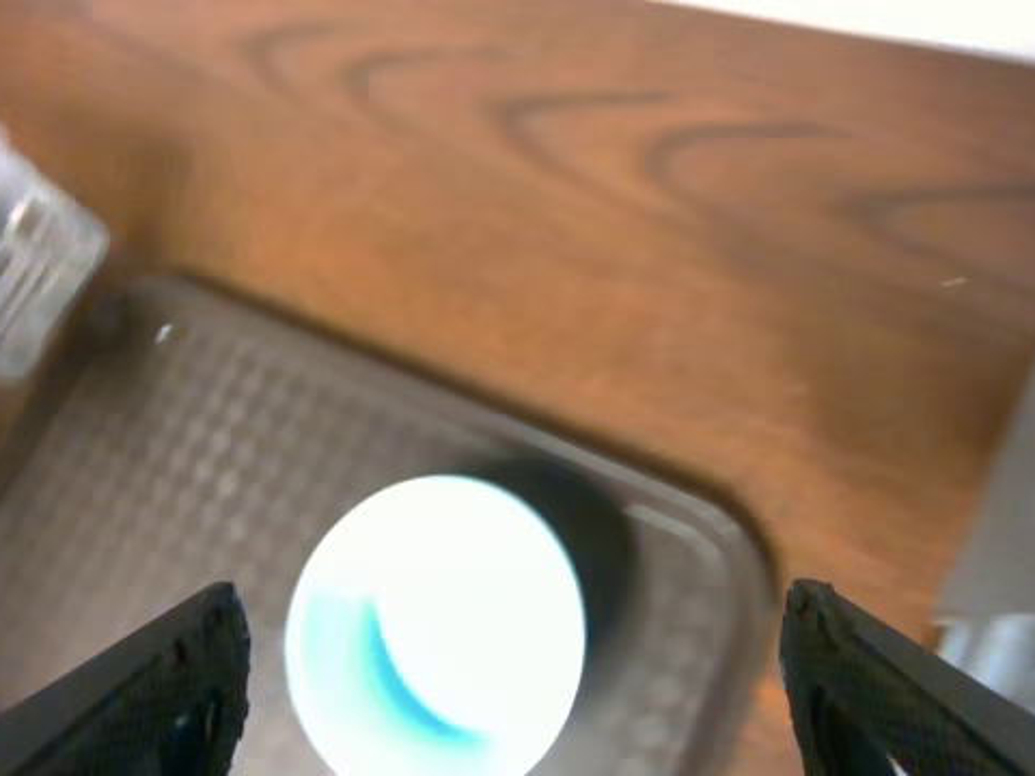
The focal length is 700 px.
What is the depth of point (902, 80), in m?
0.353
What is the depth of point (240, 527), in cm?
36.0
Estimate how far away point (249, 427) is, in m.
0.377
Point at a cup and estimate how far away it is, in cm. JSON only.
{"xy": [443, 626], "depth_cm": 31.8}
